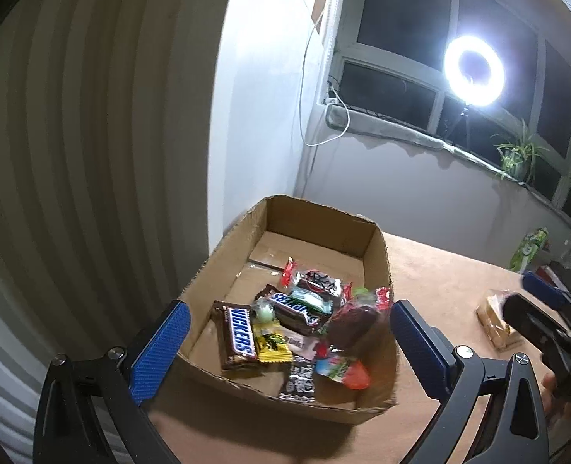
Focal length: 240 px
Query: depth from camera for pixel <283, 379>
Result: 17.4 cm
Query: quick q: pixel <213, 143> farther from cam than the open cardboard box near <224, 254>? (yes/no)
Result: No
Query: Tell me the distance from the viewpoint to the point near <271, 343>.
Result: 19.1 cm
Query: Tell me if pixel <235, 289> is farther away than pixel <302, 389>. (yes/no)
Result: Yes
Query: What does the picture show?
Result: An open cardboard box holding assorted small packaged items sits on a table near a window, with blue-padded gripper fingers in the foreground.
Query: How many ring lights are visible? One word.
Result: One
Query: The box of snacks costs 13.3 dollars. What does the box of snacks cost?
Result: 13.3 dollars
